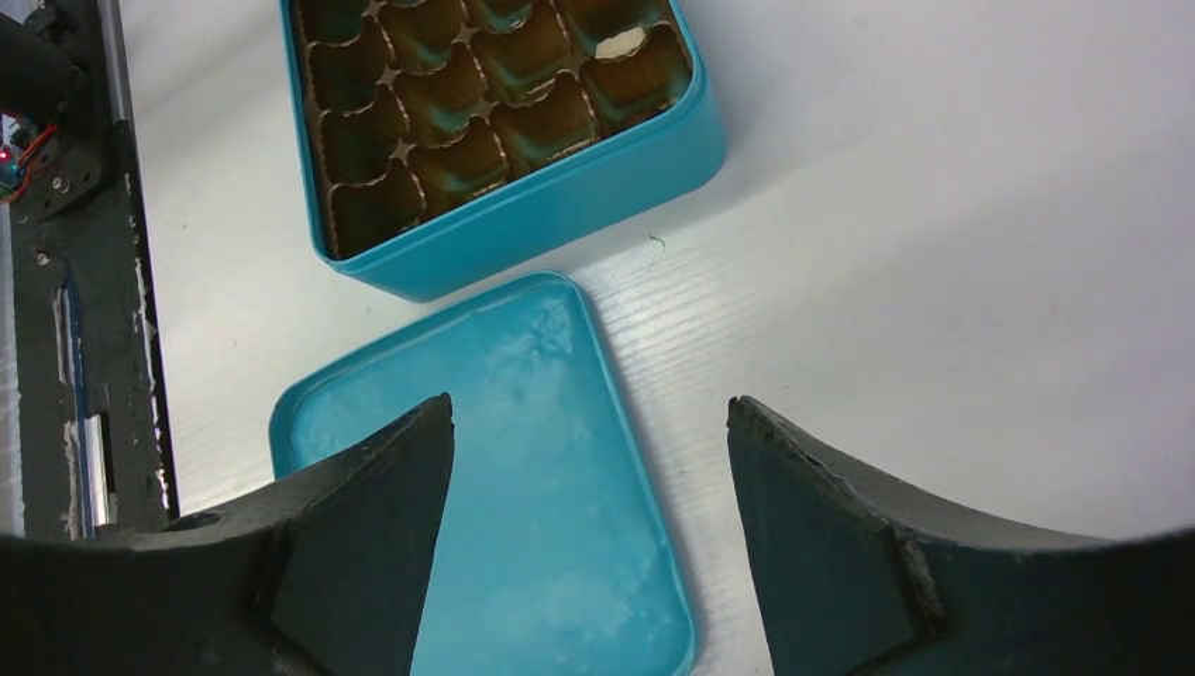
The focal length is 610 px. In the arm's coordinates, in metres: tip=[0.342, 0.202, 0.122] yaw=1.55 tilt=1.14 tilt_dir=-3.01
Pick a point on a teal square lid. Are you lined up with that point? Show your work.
Teal square lid: pixel (558, 599)
Going straight down, the gripper lands at: (675, 438)
Error right in the image ≈ -0.052 m
Error up in the image ≈ -0.067 m
Image right, in the arm's axes = (cos(yaw), sin(yaw)) = (cos(1.55), sin(1.55)) = (0.021, 1.000)
Image up, in the arm's axes = (-sin(yaw), cos(yaw)) = (-1.000, 0.021)
Move = error right × image right + error up × image up = -0.052 × (0.021, 1.000) + (-0.067) × (-1.000, 0.021) = (0.066, -0.053) m
Goal = tip + move = (0.342, 0.202) + (0.066, -0.053) = (0.408, 0.149) m
Length of the move = √(0.066² + (-0.053)²) = 0.085 m
Lined up (within 0.02 m)? 0.085 ≥ 0.02, so no
